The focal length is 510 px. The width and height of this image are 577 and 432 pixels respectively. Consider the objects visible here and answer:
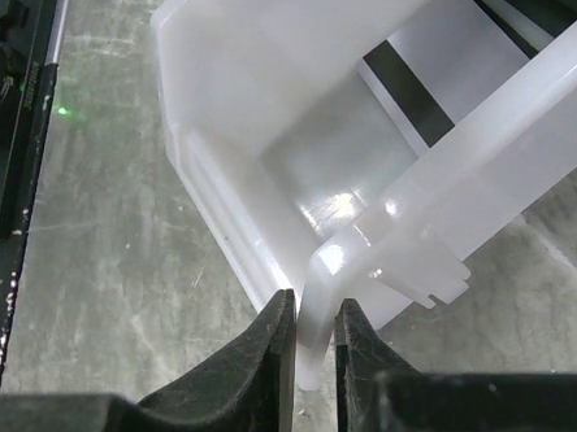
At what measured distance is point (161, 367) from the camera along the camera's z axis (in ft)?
0.762

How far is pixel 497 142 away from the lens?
0.348 feet

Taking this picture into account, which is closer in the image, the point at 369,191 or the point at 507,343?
the point at 507,343

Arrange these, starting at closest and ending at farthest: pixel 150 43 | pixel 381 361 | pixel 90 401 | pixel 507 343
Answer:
pixel 90 401 < pixel 381 361 < pixel 507 343 < pixel 150 43

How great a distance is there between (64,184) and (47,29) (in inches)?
4.97

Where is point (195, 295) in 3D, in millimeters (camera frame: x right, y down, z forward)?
(-42, 36, 235)

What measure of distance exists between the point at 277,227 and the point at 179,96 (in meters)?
0.064

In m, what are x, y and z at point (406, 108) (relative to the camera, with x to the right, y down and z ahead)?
(0.047, -0.043, 0.202)

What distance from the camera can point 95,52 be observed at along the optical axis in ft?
1.102

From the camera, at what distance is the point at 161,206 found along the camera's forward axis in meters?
0.264

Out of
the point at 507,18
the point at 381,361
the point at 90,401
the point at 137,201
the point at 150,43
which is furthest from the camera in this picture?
the point at 150,43

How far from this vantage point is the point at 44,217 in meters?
0.309

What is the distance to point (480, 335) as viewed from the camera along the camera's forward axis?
0.168 meters

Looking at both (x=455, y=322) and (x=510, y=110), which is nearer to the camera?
(x=510, y=110)

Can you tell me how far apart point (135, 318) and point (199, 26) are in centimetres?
13.7

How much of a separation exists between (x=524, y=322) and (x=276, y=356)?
0.339ft

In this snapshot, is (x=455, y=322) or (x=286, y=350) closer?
(x=286, y=350)

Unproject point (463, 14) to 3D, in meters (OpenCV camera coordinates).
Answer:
(0.069, -0.079, 0.199)

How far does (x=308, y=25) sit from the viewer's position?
0.671 ft

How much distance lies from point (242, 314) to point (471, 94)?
128 mm

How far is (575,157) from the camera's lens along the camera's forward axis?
15.7cm

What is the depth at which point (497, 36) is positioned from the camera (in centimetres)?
18.9

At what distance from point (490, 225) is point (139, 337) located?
0.168 m
